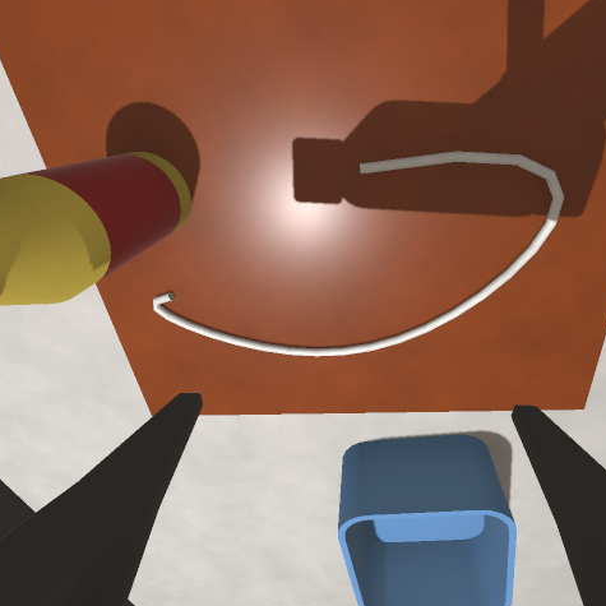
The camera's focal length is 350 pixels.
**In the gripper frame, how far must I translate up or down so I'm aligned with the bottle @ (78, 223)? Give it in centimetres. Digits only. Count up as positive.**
4.5

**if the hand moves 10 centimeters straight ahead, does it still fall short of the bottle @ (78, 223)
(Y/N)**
N

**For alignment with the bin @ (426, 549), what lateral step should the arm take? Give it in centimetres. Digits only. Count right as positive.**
8.3

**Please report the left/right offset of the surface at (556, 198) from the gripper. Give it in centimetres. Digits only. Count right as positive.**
12.8

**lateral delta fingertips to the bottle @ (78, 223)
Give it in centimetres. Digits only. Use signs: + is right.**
-11.8

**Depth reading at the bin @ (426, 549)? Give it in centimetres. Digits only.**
38.6

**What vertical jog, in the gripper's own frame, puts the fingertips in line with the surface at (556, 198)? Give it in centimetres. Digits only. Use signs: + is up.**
3.3

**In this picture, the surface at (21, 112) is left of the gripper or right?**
left

